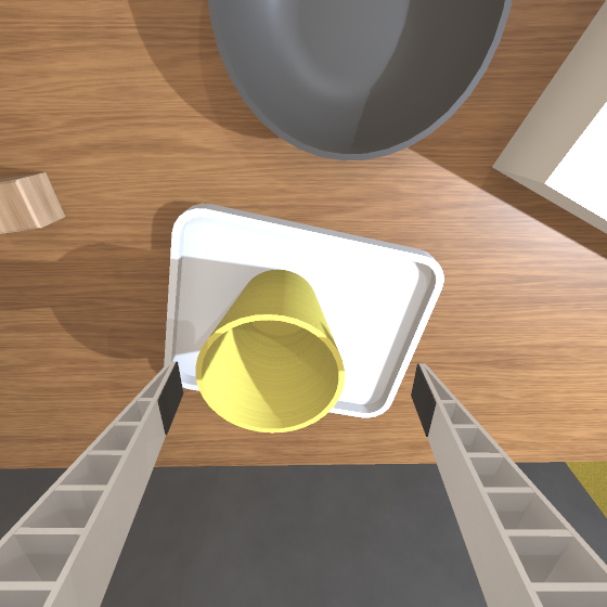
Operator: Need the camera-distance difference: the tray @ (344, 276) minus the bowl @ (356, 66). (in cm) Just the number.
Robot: 5.6
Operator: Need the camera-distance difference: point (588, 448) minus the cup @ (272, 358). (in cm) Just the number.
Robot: 8.3
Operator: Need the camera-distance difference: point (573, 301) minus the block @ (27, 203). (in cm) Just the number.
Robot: 5.9
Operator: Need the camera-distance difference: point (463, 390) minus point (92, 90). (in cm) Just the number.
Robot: 9.8
